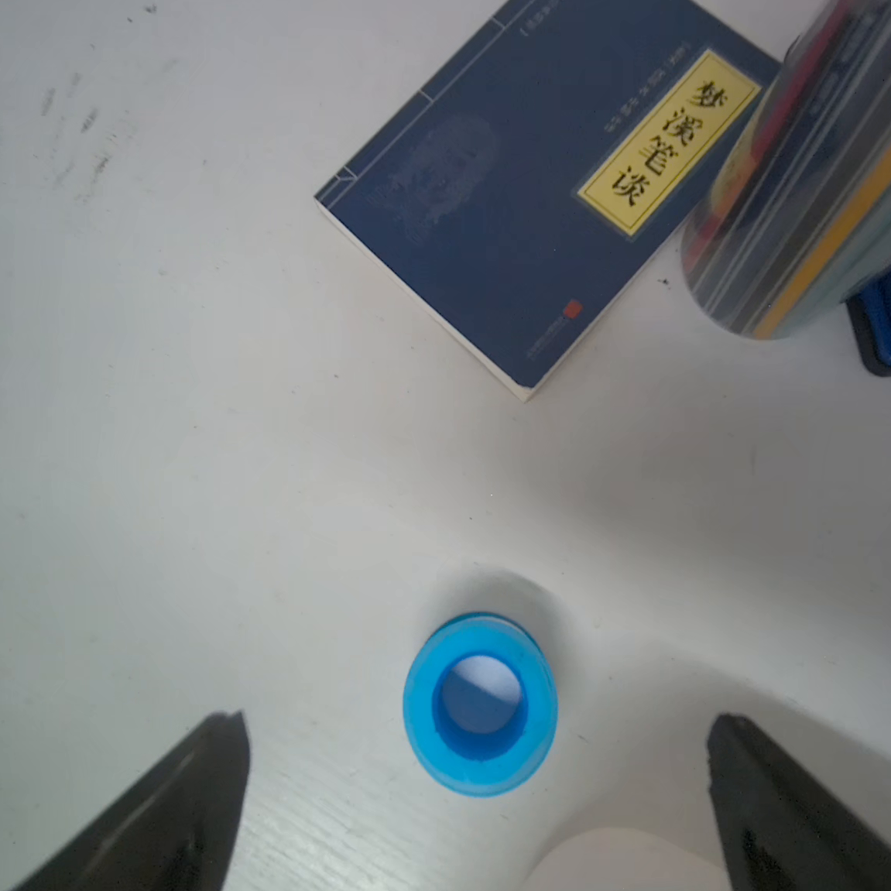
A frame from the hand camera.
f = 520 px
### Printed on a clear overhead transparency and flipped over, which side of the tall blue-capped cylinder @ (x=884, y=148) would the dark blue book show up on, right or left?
right

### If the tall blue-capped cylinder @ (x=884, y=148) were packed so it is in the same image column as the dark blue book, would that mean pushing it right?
no

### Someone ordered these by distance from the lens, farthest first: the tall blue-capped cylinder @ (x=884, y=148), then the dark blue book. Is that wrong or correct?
wrong

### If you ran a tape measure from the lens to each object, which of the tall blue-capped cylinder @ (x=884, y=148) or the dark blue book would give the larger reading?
the dark blue book

